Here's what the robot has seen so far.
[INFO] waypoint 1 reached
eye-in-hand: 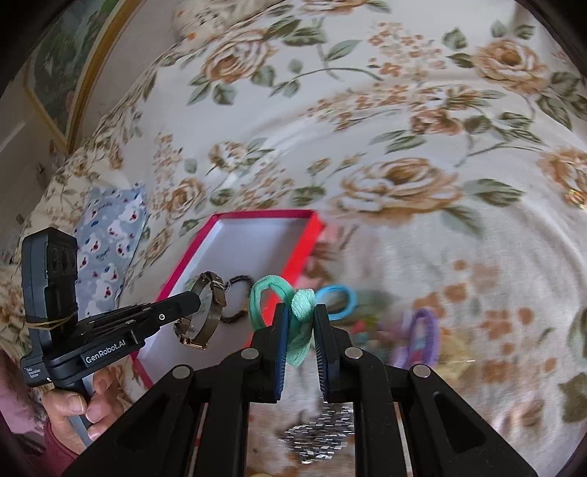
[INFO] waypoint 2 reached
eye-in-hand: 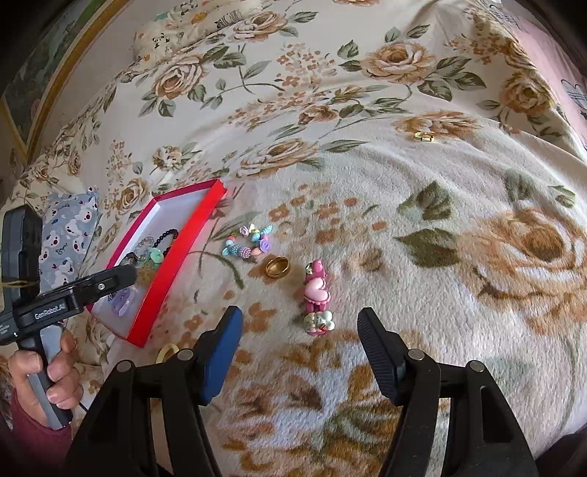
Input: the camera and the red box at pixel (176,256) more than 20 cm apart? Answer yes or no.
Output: yes
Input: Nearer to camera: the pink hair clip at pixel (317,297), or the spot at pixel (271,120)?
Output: the pink hair clip at pixel (317,297)
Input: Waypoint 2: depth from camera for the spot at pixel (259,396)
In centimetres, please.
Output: roughly 12.7 cm
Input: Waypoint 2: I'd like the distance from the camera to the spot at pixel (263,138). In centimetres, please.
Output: roughly 42.6 cm
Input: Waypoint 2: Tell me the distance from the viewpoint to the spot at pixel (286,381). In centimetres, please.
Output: roughly 13.0 cm
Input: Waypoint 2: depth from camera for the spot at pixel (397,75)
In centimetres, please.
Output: roughly 37.0 cm
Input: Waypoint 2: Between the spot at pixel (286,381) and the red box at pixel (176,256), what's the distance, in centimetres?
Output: roughly 22.2 cm
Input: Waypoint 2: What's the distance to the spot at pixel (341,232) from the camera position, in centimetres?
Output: roughly 20.3 cm
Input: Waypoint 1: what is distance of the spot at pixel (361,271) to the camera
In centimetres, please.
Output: roughly 20.3 cm
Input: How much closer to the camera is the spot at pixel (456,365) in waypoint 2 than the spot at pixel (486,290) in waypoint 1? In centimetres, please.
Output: 3.0 cm
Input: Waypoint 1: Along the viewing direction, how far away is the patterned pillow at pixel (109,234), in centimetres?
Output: roughly 54.6 cm
